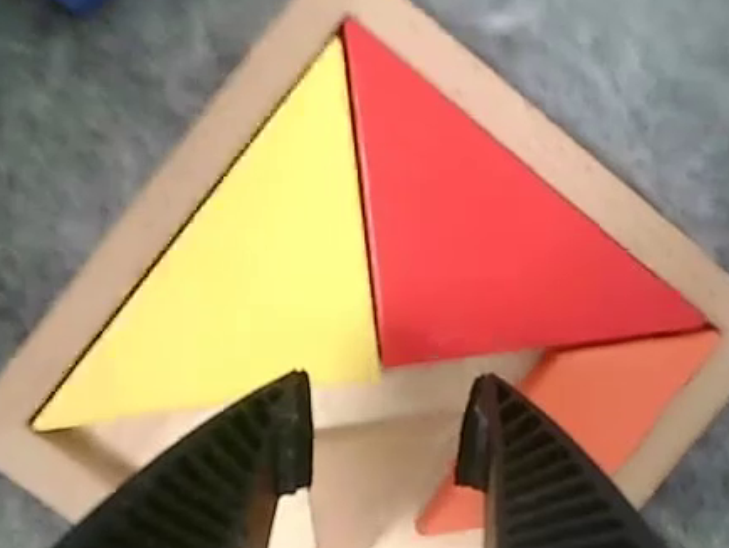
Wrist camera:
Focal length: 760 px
<question>Please tell me the depth of the surface at <172, 331> as seen from the camera.</question>
<answer>0.146 metres</answer>
<question>How far into the scene is the surface at <595, 528>, counting from the camera?</question>
<answer>0.092 metres</answer>
<question>how far away is the surface at <380, 108> from the camera in this shot</question>
<answer>0.145 metres</answer>
<question>Compute the norm of the vector from the surface at <684, 468> to the surface at <380, 108>.</question>
<answer>0.102 metres</answer>
<question>Tell me which of the surface at <261, 66> and the surface at <684, 468> is more distant from the lens.</question>
<answer>the surface at <684, 468></answer>
<question>What's the z-distance of the surface at <219, 22> from the camera?</question>
<answer>0.148 metres</answer>
<question>Give the depth of the surface at <57, 258> relative to the camera.</question>
<answer>0.150 metres</answer>
